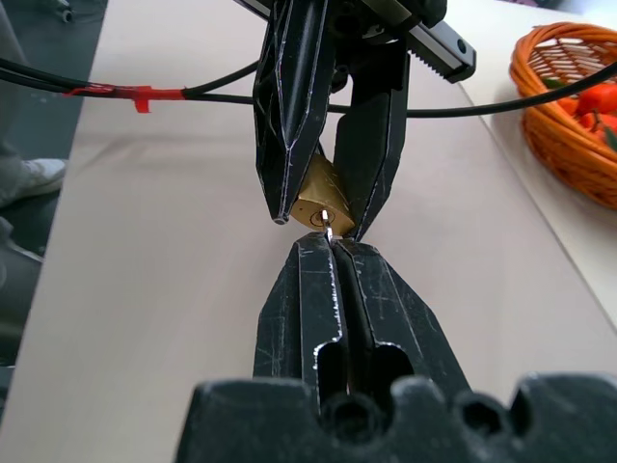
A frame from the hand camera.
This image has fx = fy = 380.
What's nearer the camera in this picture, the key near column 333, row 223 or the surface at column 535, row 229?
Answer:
key near column 333, row 223
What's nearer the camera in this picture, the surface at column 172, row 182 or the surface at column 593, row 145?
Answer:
surface at column 172, row 182
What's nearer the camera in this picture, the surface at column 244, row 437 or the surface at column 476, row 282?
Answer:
surface at column 244, row 437
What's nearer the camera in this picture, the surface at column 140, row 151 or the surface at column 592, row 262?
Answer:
surface at column 140, row 151
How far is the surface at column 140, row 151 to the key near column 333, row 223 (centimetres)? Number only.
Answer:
19.6
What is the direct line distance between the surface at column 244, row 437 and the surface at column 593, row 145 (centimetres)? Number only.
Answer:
35.6
